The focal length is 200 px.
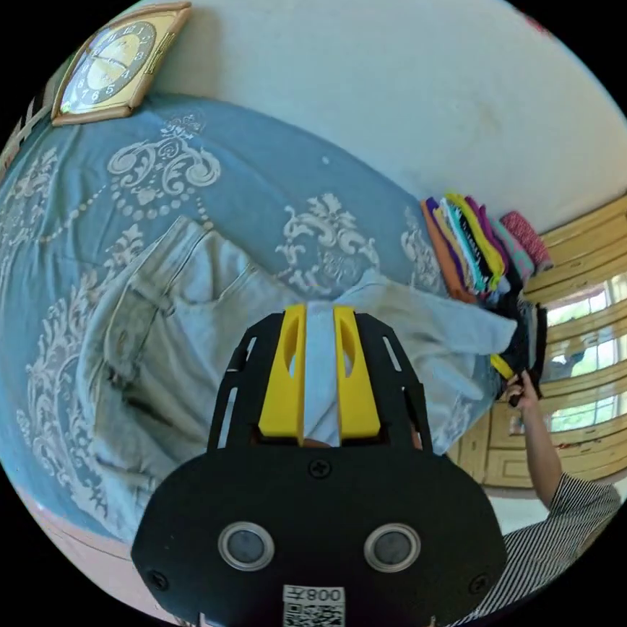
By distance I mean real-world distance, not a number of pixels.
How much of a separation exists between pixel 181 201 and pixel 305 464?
0.449 meters

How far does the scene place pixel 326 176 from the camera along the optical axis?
0.535m

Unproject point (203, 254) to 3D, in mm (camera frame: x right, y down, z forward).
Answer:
(-181, -96, 299)

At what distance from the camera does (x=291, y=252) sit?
412 mm

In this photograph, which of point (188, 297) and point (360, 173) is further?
point (360, 173)

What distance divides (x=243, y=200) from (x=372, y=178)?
1.847ft

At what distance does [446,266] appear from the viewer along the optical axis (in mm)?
752

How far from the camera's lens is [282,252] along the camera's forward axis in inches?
15.76

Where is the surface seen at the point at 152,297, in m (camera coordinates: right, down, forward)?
(-0.229, -0.023, 0.236)

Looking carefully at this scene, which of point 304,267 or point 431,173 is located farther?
point 431,173

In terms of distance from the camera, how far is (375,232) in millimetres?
585

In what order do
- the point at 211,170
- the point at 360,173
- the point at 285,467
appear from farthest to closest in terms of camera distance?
1. the point at 360,173
2. the point at 211,170
3. the point at 285,467

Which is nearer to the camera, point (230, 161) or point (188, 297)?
point (188, 297)

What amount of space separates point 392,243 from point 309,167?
0.354m

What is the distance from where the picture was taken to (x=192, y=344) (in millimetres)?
266

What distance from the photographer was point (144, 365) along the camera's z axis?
21.1 centimetres

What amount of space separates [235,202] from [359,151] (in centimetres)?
61.3

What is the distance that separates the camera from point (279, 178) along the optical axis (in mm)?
443

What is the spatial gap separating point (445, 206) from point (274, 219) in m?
0.818

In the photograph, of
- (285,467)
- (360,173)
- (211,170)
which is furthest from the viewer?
(360,173)

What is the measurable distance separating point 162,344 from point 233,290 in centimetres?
13.8

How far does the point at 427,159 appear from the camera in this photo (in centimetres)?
64.9

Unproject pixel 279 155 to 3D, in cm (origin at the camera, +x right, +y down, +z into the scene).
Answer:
(-9.8, -43.5, 46.1)
